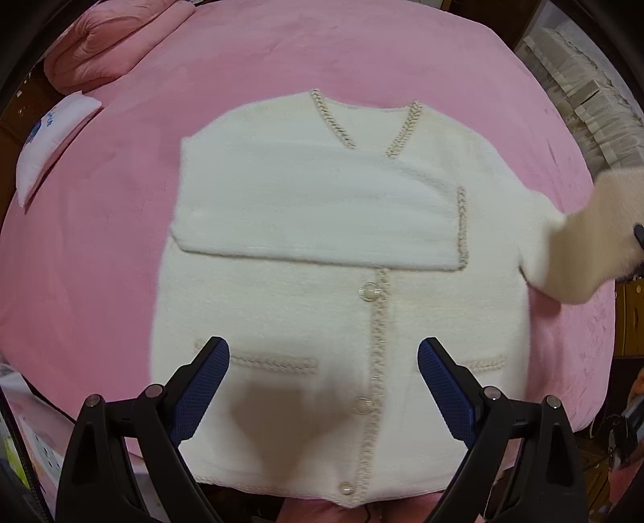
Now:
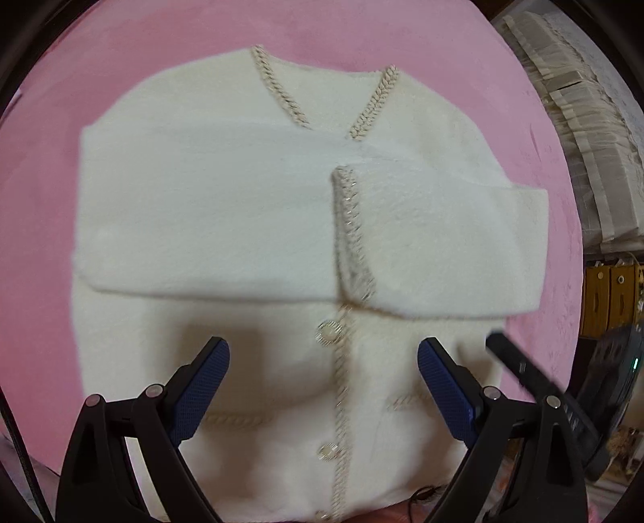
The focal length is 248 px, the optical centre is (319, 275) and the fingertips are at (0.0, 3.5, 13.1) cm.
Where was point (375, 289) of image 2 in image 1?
[408, 261]
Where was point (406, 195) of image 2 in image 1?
[432, 195]
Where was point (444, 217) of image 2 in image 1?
[462, 211]
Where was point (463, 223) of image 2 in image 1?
[479, 216]
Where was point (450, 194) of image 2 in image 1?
[466, 195]
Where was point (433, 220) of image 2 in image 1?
[454, 213]
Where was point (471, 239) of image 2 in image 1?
[488, 230]
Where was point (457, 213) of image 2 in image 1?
[474, 209]
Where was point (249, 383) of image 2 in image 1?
[303, 328]
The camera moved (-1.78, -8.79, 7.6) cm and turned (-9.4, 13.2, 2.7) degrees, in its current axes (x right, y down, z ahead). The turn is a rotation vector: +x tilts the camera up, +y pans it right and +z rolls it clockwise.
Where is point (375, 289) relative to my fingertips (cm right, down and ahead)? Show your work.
Same point in image 1: (408, 261)
Lens distortion: small
Without the rotation = (408, 261) rotated by (9.4, -13.2, -2.7) degrees = (347, 218)
Disparity in y = 218 - 289 = -71 px
Pixels from centre = 218 - 275 = -57 px
Depth = (focal length × move down - pixels from centre × move ahead) / disparity = (248 × (-8.79) - (-57) × 7.6) / (-71) = (-2179.92 - (-433.2)) / (-71) = -1746.72 / (-71) = 24.6 cm
Right of the camera = (x - centre x) × depth / focal length = (375 - 319) × 24.6 / 248 = 5.6 cm
Down from the camera = (y - centre y) × depth / focal length = (289 - 275) × 24.6 / 248 = 1.4 cm
From the fingertips = (right, down, depth) - fingertips = (5.6, 1.4, 24.6) - (0.0, 3.5, 13.1) = (5.6, -2.1, 11.5) cm
Would the fingertips close on that exact spot? no
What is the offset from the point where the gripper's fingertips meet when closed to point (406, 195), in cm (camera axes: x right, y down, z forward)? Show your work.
Same point in image 1: (432, 195)
Lens distortion: too large to triangulate
Depth by eye ≈ 24.7 cm
Right of the camera ≈ 9.5 cm
Down from the camera ≈ -8.7 cm
From the fingertips = (right, down, depth) - fingertips = (9.5, -8.7, 24.7) - (0.0, 3.5, 13.1) = (9.5, -12.2, 11.6) cm
Would the fingertips close on that exact spot? no
